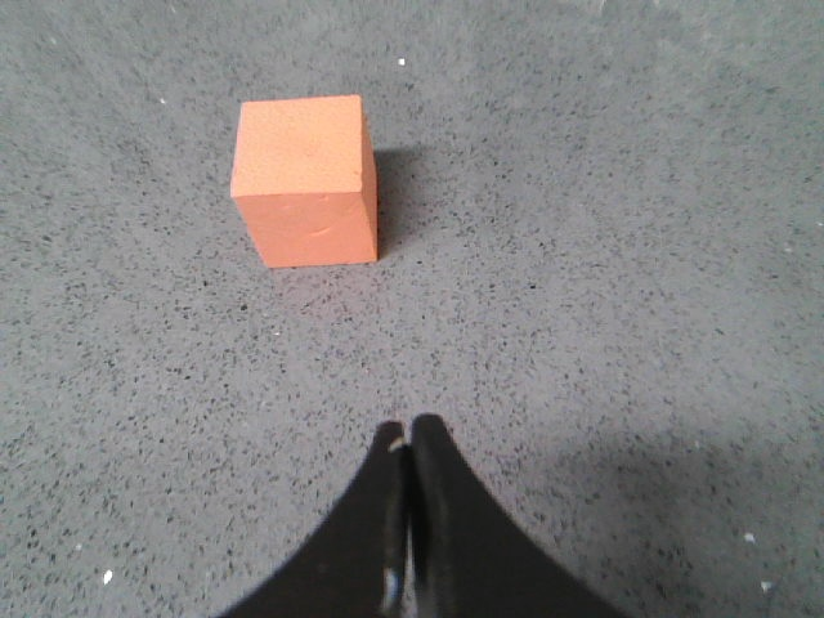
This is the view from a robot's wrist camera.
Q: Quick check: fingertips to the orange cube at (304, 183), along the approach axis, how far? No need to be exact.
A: About 19 cm.
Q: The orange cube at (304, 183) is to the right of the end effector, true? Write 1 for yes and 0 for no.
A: 0
